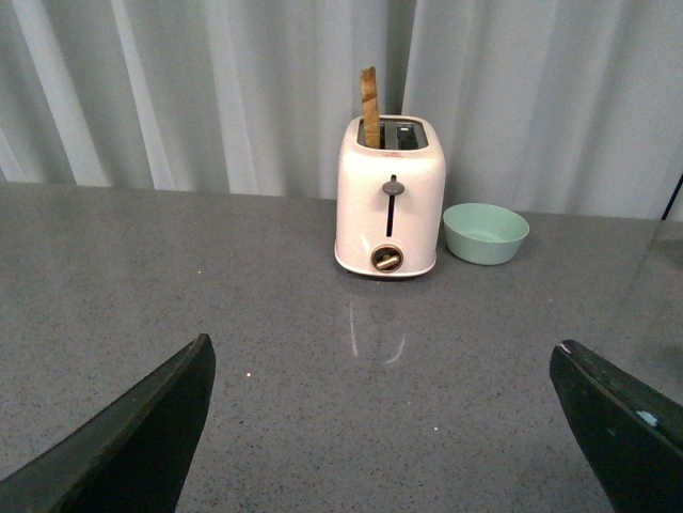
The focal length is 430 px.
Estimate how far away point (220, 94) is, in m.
0.694
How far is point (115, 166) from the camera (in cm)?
80.8
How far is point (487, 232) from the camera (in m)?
0.662
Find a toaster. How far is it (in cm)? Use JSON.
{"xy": [390, 186], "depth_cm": 45.7}
